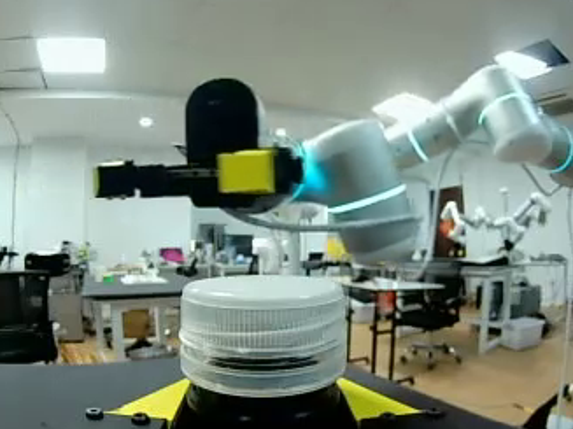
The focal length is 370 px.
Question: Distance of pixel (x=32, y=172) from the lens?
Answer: Approximately 282.6 cm.

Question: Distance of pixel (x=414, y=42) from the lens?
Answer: Approximately 216.0 cm.

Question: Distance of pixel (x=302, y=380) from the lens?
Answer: Approximately 8.2 cm.

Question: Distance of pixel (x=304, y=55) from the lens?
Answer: Approximately 233.0 cm.

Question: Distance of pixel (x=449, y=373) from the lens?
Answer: Approximately 270.3 cm.

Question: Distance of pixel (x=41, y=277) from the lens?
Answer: Approximately 141.1 cm.

